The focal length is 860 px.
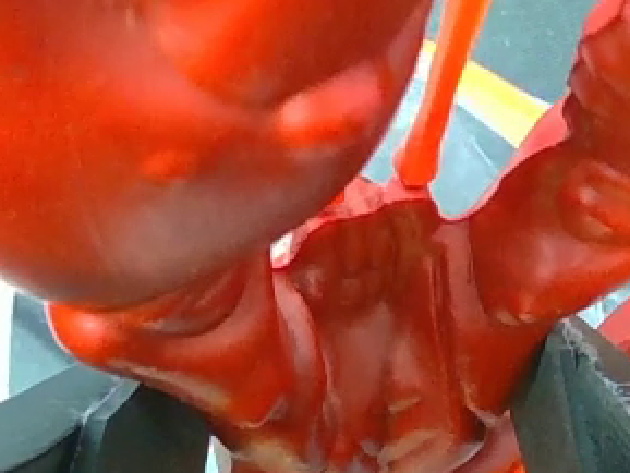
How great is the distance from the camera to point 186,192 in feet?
0.220

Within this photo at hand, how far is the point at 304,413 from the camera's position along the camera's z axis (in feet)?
0.357

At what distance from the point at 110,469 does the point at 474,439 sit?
0.059 m

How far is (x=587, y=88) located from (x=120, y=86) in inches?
1.92

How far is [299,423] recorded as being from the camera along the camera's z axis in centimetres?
11.0

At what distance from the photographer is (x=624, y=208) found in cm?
9.2

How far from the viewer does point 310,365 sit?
4.26 inches

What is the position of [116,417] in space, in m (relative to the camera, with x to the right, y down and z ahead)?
(-0.021, 0.019, 0.093)

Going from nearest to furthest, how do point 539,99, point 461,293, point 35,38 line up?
point 35,38 < point 461,293 < point 539,99

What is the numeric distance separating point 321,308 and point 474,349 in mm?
21

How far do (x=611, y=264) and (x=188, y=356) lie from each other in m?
0.049

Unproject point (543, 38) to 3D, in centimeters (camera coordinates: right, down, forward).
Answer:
(9.0, -7.8, 32.7)

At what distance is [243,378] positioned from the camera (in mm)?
97

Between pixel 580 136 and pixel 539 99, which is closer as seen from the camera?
pixel 580 136

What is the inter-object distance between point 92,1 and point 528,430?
0.101 m

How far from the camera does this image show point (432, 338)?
114 millimetres

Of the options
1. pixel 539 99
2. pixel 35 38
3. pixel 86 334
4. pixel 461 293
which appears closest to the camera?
pixel 35 38

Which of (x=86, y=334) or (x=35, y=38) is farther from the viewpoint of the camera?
(x=86, y=334)

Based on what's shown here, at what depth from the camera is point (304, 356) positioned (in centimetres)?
10.7

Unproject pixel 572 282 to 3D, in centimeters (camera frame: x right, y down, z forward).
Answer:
(3.1, 0.5, 10.0)

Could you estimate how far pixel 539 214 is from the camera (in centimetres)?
9.7

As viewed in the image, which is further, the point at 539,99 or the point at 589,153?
the point at 539,99
